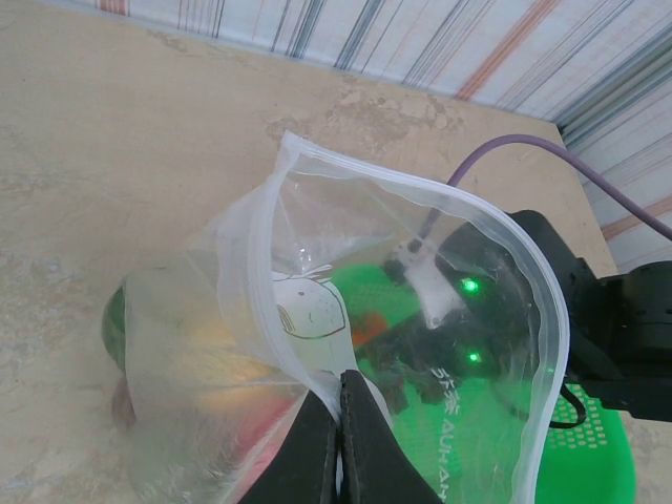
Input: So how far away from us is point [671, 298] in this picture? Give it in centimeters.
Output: Depth: 22.0 centimeters.
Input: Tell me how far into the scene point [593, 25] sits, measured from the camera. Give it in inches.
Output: Estimated at 27.3 inches.
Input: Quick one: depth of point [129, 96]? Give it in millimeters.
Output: Looks like 499 millimeters.
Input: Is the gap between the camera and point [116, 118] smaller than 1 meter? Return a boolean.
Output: True
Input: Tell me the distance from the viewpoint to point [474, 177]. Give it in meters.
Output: Its depth is about 0.699 meters.
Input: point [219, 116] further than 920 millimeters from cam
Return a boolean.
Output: False
